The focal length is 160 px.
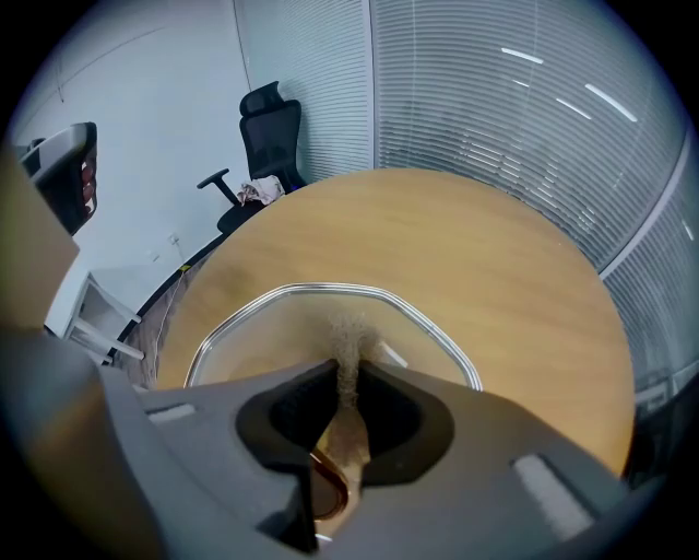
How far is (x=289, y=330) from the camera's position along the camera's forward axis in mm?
170

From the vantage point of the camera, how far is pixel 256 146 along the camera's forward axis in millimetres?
863

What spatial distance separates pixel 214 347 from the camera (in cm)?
15.4

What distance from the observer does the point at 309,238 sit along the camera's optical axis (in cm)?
26.2

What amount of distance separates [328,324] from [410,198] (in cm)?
32.1

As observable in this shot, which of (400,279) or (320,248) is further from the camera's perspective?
(320,248)

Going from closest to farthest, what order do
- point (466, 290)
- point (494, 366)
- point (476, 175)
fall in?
point (494, 366) → point (466, 290) → point (476, 175)

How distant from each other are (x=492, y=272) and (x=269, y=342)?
1.028 feet

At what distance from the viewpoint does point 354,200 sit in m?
0.333

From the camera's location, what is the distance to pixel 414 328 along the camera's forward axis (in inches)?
6.47

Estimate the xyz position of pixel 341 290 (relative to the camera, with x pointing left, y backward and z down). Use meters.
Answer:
(0.011, -0.192, 0.013)

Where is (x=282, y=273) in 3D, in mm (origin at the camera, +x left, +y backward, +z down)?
(95, -219, -7)

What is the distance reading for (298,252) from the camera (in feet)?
0.803

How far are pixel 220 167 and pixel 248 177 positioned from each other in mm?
301

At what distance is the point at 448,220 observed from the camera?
28.2 cm

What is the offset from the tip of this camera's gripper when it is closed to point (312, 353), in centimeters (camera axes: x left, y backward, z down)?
(3.1, -4.8, 2.2)

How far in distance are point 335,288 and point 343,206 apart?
0.672ft

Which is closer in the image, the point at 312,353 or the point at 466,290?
the point at 312,353

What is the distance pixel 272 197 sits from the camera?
93.0 centimetres

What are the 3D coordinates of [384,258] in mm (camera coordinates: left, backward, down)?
(-48, -227, -29)

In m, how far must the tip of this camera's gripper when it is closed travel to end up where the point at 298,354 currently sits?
0.070

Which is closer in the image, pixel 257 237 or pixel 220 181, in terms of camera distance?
pixel 257 237

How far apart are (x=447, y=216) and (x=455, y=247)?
0.321ft

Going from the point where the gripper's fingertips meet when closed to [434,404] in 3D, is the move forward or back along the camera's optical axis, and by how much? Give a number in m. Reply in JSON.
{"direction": "back", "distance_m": 0.051}

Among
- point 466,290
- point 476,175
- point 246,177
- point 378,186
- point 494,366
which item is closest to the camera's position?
point 494,366

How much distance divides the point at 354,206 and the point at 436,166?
50.9 cm

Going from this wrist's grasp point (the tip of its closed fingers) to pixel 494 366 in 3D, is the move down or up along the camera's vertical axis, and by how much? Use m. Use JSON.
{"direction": "down", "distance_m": 0.040}
